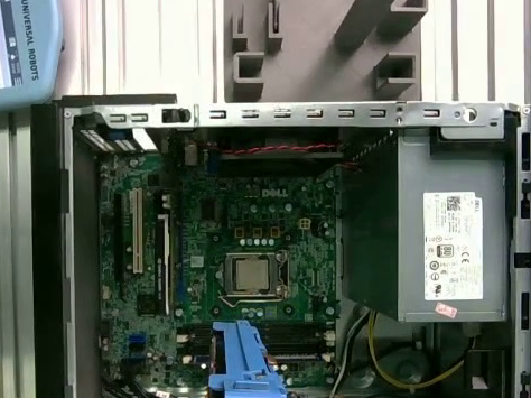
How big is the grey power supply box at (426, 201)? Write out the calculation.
Actual size ≈ 13.7 cm
Opposite edges: (426, 130), (426, 321)
Size in pixels = 321 - 130 = 191 px
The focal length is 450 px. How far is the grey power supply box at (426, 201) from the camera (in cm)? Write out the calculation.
Distance from the camera = focal length * actual size / size in pixels = 450 * 13.7 / 191 = 32.3 cm
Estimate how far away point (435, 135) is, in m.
0.311
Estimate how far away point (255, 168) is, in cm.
36.6
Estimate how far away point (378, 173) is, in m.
0.357
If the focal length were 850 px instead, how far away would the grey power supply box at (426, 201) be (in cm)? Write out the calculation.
Distance from the camera = focal length * actual size / size in pixels = 850 * 13.7 / 191 = 61.0 cm
